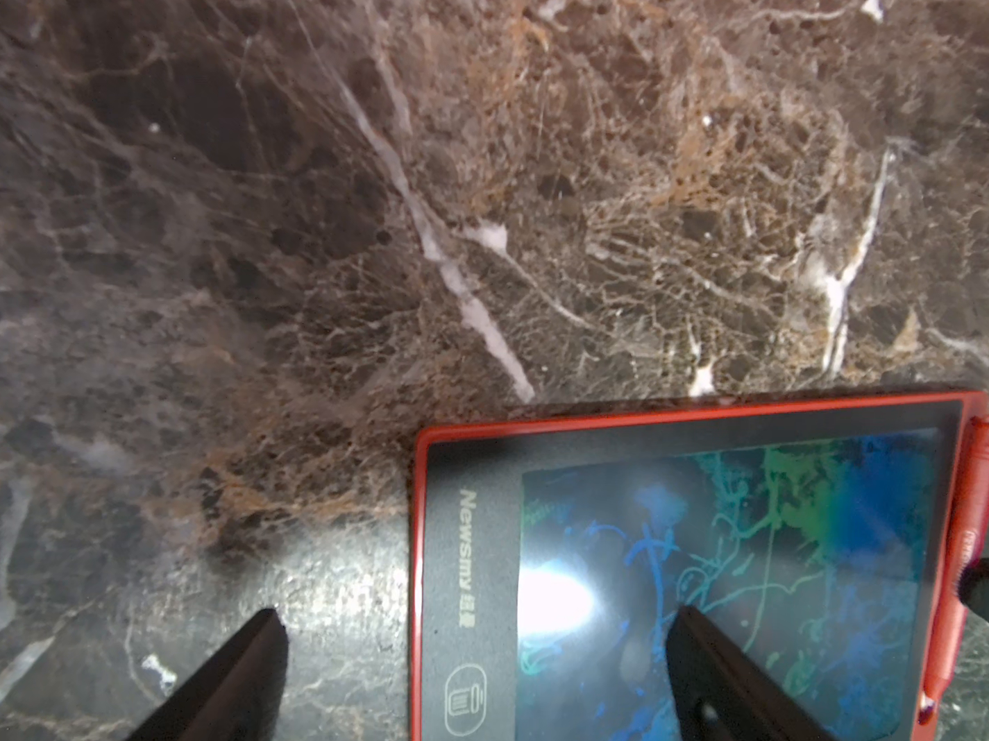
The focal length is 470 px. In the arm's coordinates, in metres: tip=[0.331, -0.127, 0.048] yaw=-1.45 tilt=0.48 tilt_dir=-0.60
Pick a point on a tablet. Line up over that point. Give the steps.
Tablet: pixel (769, 514)
Spot straight below the gripper: (443, 568)
Offset right in the picture ≈ 0.108 m
Offset up in the picture ≈ 0.000 m
Picture right, in the arm's axes = (cos(yaw), sin(yaw)) = (cos(-1.45), sin(-1.45)) = (0.121, -0.993)
Picture up, in the arm's axes = (-sin(yaw), cos(yaw)) = (0.993, 0.121)
Move = offset right · picture right + offset up · picture up = 0.108 · (0.121, -0.993) + 0.000 · (0.993, 0.121) = (0.013, -0.107) m
Target = tip + move = (0.331, -0.127) + (0.013, -0.107) = (0.344, -0.234) m
Distance to move = √(0.013² + (-0.107)²) = 0.108 m
Lined up before moving (within 0.02 m)? 0.108 ≥ 0.02, so no
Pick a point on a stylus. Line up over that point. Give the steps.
Stylus: pixel (981, 468)
Spot straight below the gripper: (443, 568)
Offset right in the picture ≈ 0.200 m
Offset up in the picture ≈ 0.007 m
Picture right, in the arm's axes = (cos(yaw), sin(yaw)) = (cos(-1.45), sin(-1.45)) = (0.121, -0.993)
Picture up, in the arm's axes = (-sin(yaw), cos(yaw)) = (0.993, 0.121)
Move = offset right · picture right + offset up · picture up = 0.200 · (0.121, -0.993) + 0.007 · (0.993, 0.121) = (0.031, -0.198) m
Target = tip + move = (0.331, -0.127) + (0.031, -0.198) = (0.362, -0.325) m
Distance to move = √(0.031² + (-0.198)²) = 0.200 m
Lined up before moving (within 0.02 m)? 0.200 ≥ 0.02, so no
